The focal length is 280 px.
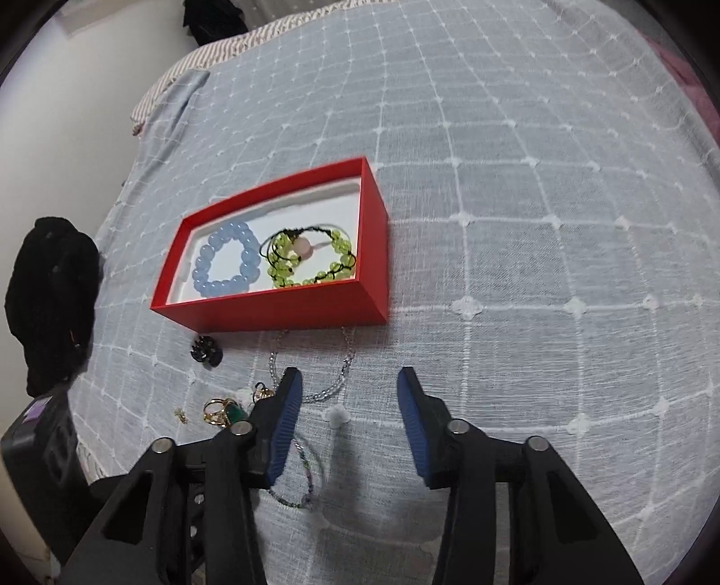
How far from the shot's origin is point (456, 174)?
0.663 ft

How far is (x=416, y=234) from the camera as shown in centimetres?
19.0

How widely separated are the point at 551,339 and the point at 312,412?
0.150 m

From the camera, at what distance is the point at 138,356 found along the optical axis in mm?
248

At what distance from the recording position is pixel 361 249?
13.2 centimetres

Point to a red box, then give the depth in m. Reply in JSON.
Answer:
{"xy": [279, 311], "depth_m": 0.163}

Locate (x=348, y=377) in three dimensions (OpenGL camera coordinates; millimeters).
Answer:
(-3, -44, -165)

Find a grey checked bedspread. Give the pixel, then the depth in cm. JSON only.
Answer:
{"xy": [518, 203], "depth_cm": 17.2}

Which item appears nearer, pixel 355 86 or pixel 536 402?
pixel 536 402

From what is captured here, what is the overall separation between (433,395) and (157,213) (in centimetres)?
52.4

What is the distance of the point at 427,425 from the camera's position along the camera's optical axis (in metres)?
0.081

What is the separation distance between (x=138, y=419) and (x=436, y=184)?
0.371 metres

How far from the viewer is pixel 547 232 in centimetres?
15.4

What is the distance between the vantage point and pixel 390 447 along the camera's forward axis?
5.39 inches

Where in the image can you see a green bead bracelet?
[311, 261]

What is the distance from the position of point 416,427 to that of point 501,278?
0.374ft

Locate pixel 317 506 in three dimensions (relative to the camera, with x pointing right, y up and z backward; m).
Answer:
(-0.021, -0.121, -0.133)

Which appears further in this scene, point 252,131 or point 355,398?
point 252,131

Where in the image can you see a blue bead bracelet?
[225, 261]

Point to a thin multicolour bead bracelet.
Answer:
(306,477)

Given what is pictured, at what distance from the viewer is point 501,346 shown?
0.454 ft

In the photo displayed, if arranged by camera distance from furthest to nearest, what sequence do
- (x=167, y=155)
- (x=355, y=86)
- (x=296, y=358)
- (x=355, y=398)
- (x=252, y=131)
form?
(x=167, y=155)
(x=252, y=131)
(x=355, y=86)
(x=296, y=358)
(x=355, y=398)

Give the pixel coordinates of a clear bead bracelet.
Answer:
(329, 392)
